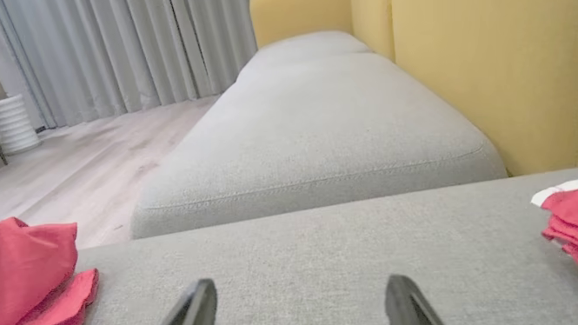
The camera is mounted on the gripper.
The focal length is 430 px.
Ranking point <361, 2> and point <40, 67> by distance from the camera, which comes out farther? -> Point <40, 67>.
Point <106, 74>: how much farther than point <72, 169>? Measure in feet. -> 4.4 feet.
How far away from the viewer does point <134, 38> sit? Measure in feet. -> 11.8 feet.
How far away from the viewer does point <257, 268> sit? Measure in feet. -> 1.0 feet.
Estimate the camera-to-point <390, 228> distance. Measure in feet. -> 1.1 feet.
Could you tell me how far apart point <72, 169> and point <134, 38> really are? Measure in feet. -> 5.2 feet.
